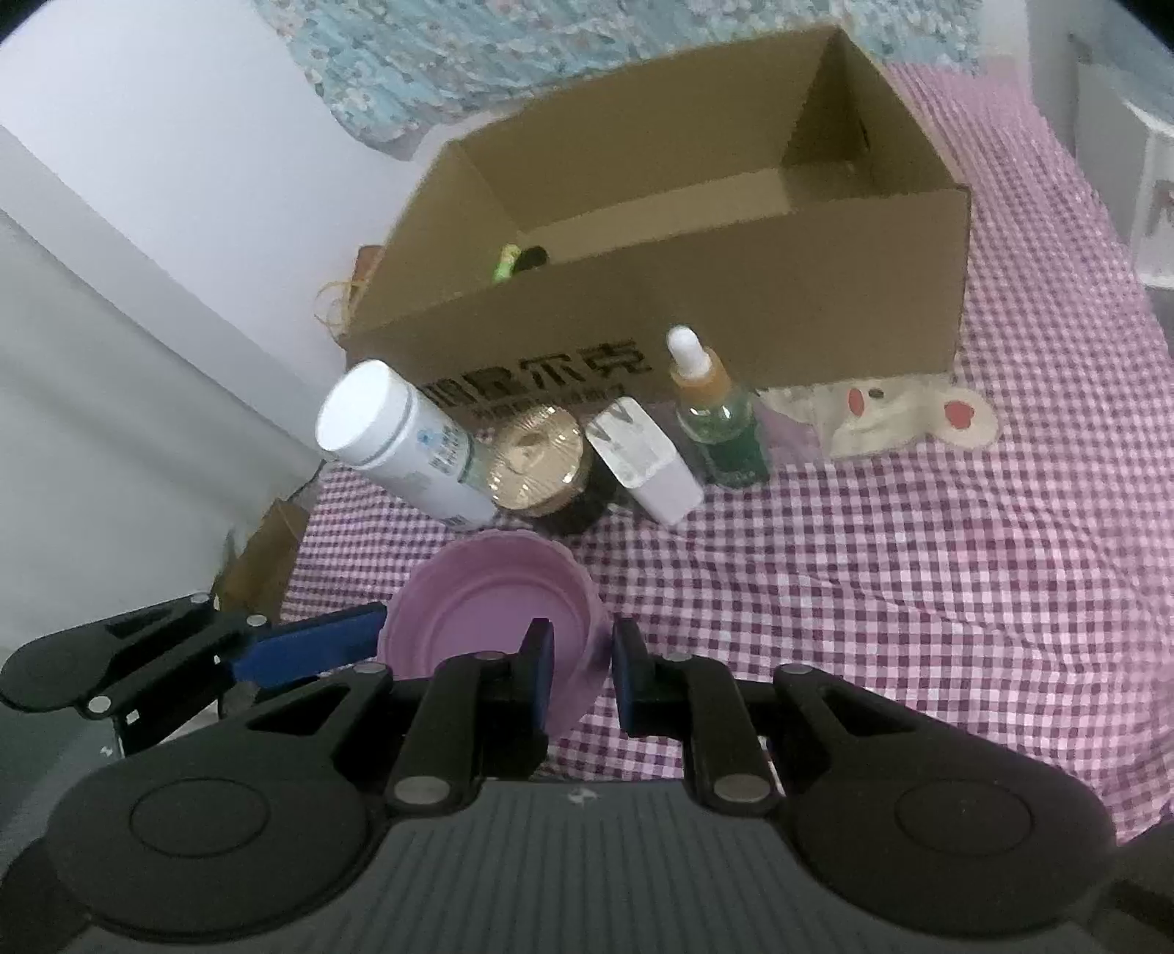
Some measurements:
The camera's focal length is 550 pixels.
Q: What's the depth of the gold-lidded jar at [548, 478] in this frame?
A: Roughly 253 mm from the viewpoint.
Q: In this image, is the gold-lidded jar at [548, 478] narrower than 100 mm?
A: yes
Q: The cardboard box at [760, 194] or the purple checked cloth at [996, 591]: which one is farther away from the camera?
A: The cardboard box, I'd say.
